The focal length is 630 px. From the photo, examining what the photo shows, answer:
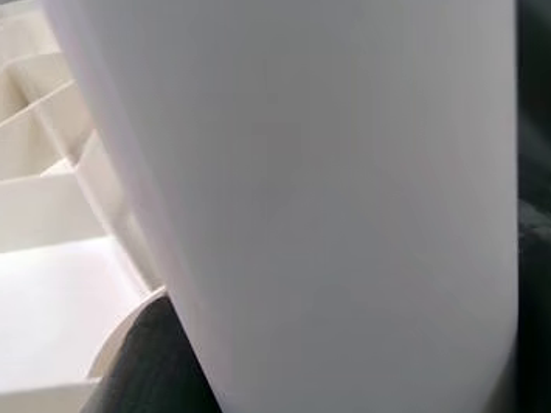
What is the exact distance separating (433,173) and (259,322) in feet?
0.065

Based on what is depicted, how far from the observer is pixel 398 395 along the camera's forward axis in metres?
0.058

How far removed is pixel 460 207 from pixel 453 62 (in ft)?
0.040

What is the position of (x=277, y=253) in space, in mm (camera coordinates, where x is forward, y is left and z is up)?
(53, 0, -4)

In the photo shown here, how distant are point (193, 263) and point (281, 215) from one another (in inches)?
0.40

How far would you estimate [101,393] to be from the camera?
6.4cm

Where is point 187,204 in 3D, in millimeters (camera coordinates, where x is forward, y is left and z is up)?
(55, 8, 0)

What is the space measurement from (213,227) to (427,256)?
0.061 feet

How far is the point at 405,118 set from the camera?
0.051m

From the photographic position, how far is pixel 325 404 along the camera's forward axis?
0.058 meters

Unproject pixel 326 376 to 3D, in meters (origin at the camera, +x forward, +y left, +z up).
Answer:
(0.057, -0.005, -0.015)

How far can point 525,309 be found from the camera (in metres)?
0.064

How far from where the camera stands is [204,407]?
63mm

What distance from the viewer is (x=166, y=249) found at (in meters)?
0.058

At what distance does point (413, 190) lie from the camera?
0.170ft

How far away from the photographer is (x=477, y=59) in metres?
0.053
